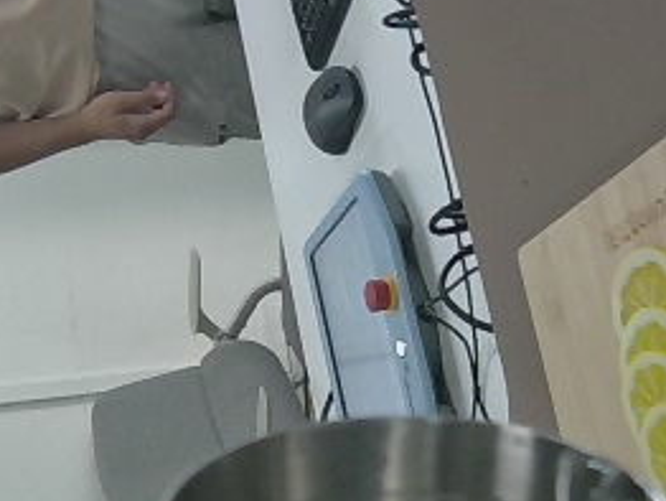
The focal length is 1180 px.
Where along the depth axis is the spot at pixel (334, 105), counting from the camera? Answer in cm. 117.4 cm
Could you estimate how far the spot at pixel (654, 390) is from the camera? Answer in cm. 51.1 cm
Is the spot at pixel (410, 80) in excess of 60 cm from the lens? Yes
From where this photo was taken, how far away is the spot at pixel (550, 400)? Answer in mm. 637 mm
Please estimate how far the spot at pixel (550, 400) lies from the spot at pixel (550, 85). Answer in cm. 16.8 cm
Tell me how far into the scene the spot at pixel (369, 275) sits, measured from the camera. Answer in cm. 109.6 cm
